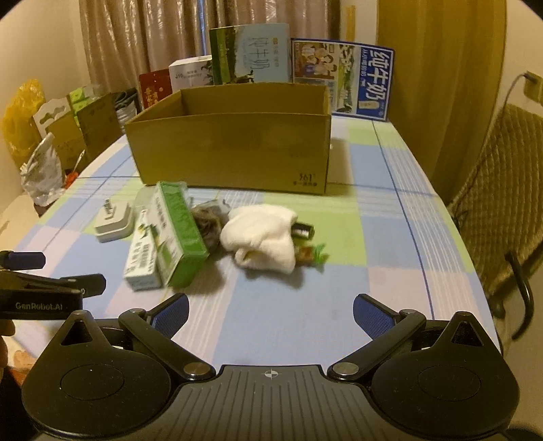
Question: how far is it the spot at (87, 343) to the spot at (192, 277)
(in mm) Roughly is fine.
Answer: 214 mm.

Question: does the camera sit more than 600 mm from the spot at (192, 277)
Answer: No.

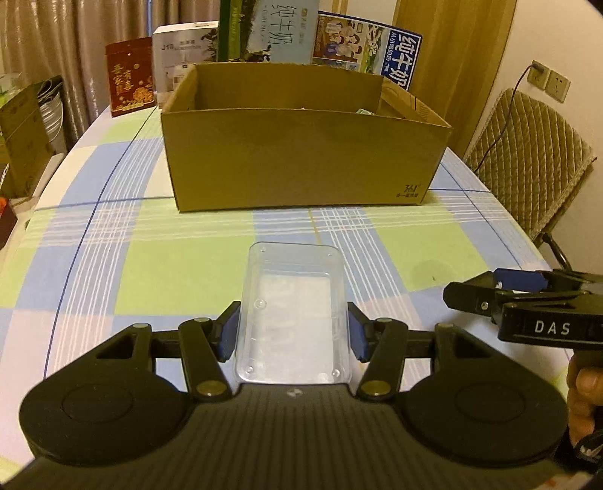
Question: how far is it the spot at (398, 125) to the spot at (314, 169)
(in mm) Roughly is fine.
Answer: 109 mm.

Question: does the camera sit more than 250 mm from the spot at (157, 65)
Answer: Yes.

